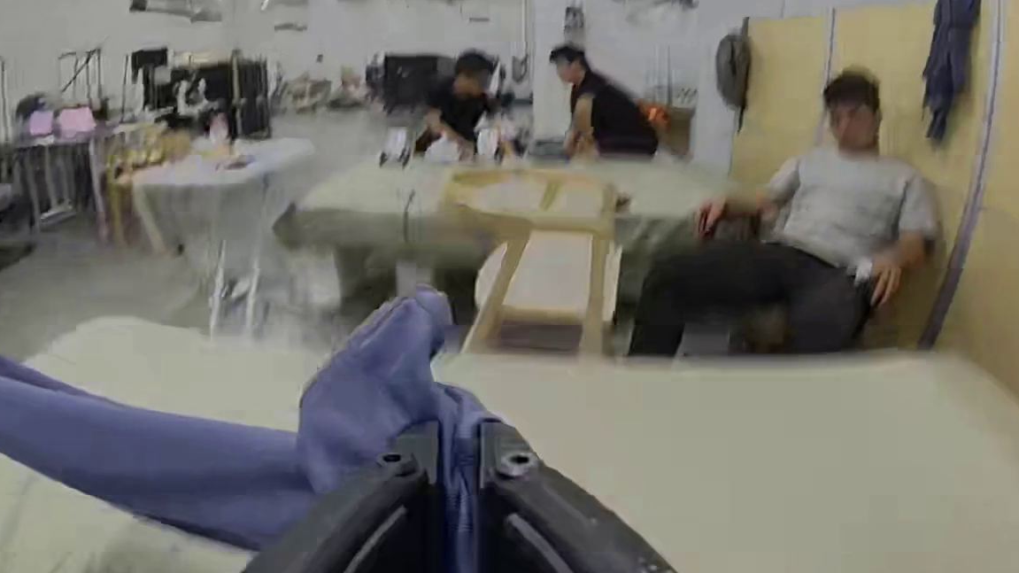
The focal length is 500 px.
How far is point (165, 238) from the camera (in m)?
2.881
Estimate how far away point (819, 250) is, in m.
1.155
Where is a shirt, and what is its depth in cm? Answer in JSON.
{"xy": [623, 128], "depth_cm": 277.3}
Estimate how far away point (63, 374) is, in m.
0.724
